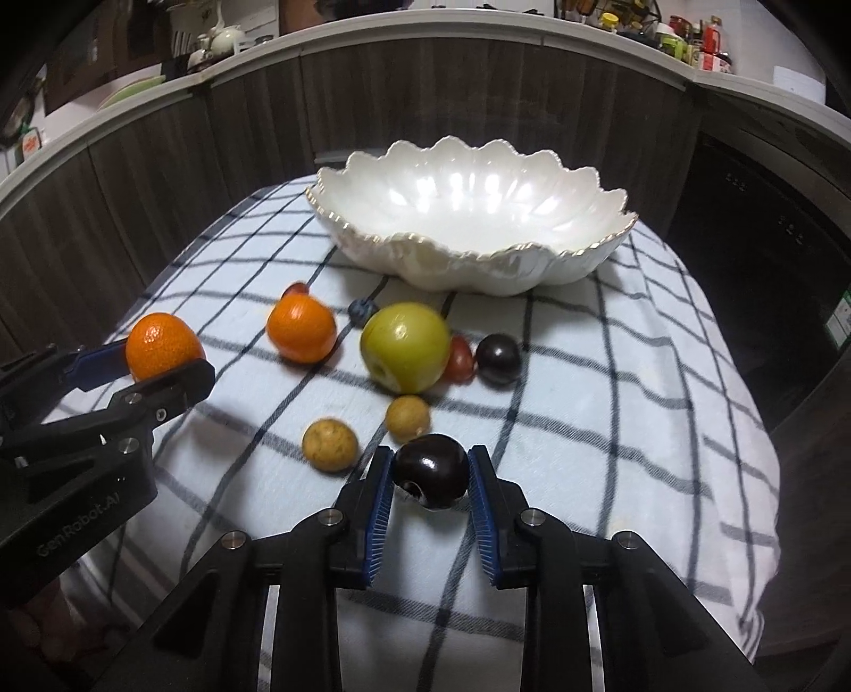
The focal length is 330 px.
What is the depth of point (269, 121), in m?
0.65
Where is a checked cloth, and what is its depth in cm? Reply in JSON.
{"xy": [612, 373], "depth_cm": 18.5}
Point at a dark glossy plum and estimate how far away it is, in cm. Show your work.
Position in the image: (431, 471)
Edge pixels: (404, 445), (465, 494)
Size in pixels = √((465 − 404)² + (494 − 445)²) = 78 px
True size ≈ 2.6 cm
Distance from the camera = focal length × true size ÷ size in pixels = 330 × 2.6 ÷ 78 = 11.0 cm
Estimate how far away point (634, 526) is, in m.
0.12
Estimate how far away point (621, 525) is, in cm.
12.5
